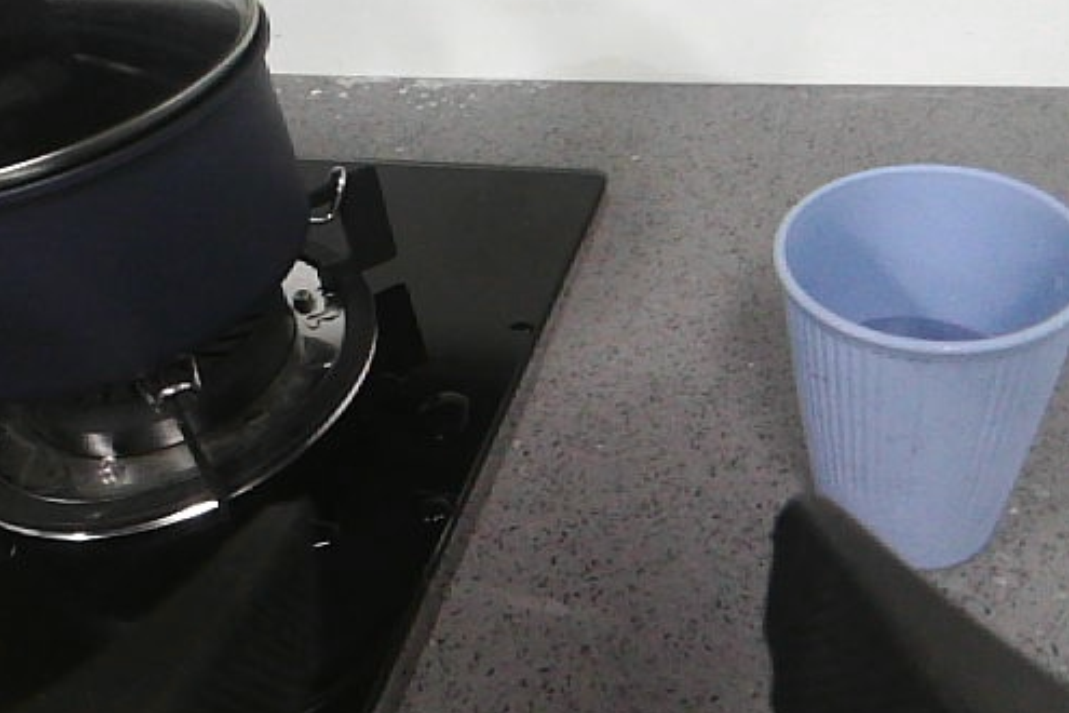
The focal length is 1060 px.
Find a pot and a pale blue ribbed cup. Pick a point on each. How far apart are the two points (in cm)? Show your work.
Pot: pixel (61, 236), depth ≈ 31.2 cm
Pale blue ribbed cup: pixel (936, 355), depth ≈ 26.2 cm
Offset in the image plane ≈ 23.9 cm
Depth offset = 31.2 − 26.2 = 5.0 cm
Total distance = √(offset in the image plane² + depth offset²) = √(23.9² + 5.0²) = 24.4 cm
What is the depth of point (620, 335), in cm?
44.0
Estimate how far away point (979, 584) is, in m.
0.329
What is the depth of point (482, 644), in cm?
33.5
